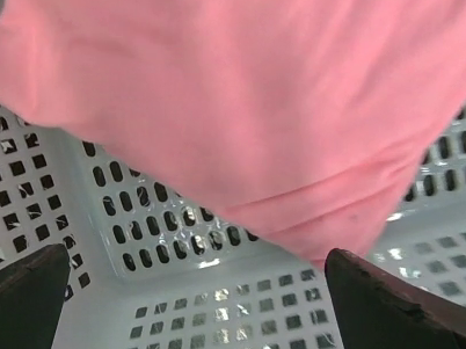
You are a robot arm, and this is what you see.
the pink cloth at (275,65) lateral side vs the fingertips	right
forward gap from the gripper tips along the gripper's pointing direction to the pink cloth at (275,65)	3 inches
